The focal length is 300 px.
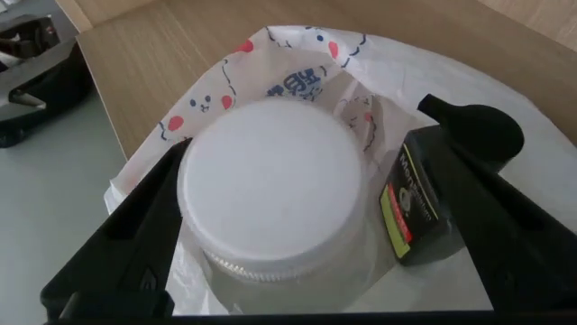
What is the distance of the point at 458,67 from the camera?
8.28 inches

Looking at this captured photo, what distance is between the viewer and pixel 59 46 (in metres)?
1.203

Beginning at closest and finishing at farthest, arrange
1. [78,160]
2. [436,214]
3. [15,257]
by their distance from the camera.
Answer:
[436,214], [15,257], [78,160]

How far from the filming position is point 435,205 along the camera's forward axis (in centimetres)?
15.3

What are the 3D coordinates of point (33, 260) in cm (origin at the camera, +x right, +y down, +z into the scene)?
(-84.9, 32.8, 98.0)

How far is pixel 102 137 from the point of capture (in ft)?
4.036

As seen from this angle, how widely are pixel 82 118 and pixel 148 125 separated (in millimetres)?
1230

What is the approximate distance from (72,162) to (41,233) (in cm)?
29.2

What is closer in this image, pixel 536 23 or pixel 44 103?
pixel 536 23

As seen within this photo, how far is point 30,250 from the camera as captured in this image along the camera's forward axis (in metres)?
0.996

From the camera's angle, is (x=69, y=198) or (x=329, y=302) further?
(x=69, y=198)

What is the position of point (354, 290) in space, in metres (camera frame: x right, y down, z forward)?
(0.051, 0.096, 0.220)

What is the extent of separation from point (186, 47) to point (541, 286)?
41.4 centimetres

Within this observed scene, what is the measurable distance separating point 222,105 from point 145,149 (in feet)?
0.217

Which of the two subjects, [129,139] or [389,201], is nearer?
[389,201]

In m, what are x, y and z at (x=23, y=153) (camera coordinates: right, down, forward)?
(-1.092, -0.040, 1.212)

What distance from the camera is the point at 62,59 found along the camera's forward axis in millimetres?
1172

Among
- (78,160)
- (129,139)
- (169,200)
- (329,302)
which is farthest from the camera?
(78,160)

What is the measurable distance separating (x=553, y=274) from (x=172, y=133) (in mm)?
190

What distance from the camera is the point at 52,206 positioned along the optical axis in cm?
108.0

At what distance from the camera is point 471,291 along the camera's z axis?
202 mm

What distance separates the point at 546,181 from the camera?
16.7 cm

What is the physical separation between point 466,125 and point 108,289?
0.146 m
